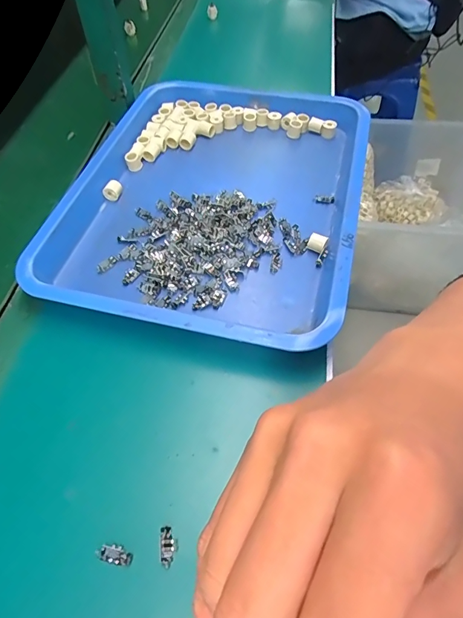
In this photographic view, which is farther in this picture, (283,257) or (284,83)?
(284,83)

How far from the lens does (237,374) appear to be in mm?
399

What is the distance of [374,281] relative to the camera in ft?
3.882

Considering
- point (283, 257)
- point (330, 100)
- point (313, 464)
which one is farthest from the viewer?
point (330, 100)

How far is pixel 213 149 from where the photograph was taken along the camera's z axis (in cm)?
61.1

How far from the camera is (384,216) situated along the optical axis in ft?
4.320

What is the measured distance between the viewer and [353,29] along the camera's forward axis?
1191 mm

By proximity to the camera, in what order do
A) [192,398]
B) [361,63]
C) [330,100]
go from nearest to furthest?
[192,398] → [330,100] → [361,63]

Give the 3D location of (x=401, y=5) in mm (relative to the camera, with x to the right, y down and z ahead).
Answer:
(480, -855, 1154)

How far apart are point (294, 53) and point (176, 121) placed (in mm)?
493

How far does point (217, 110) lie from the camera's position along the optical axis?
622mm

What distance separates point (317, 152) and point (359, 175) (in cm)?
12.4

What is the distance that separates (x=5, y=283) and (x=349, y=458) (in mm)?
475

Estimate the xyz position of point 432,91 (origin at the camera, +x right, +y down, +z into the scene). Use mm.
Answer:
(1057, -1146, 2151)

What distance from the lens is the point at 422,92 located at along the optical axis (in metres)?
2.196

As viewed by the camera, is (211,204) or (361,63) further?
(361,63)

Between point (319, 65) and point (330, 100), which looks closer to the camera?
point (330, 100)

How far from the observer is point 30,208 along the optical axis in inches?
21.43

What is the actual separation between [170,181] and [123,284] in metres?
0.189

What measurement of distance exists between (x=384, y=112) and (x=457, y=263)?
775 millimetres

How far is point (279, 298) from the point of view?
1.438 ft

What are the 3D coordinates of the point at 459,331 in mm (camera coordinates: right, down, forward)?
(104, 10, 186)

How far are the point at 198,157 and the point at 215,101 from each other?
0.113 metres
